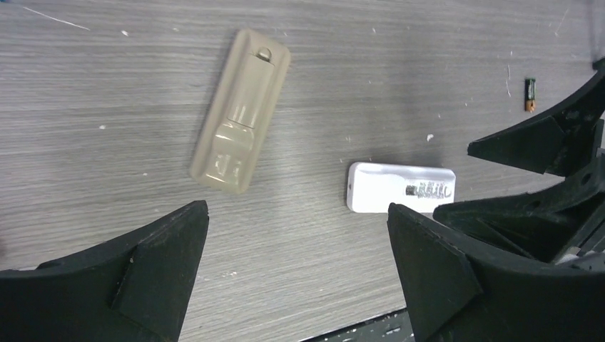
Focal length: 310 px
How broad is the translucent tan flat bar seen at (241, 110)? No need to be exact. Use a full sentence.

The width across the translucent tan flat bar seen at (241, 110) works out to 2 inches.

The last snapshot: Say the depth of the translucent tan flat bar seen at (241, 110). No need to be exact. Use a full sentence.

The depth of the translucent tan flat bar seen at (241, 110) is 10 inches.

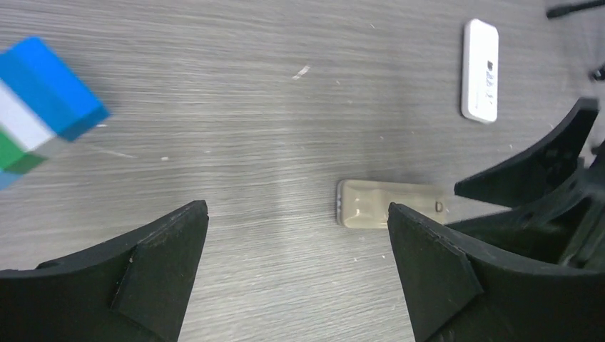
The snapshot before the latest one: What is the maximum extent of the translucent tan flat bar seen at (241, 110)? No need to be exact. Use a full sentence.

The physical length of the translucent tan flat bar seen at (241, 110) comes to roughly 5 inches.

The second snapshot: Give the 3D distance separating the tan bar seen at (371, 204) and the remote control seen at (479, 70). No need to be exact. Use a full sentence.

Between the tan bar seen at (371, 204) and the remote control seen at (479, 70), the distance is 9 inches.

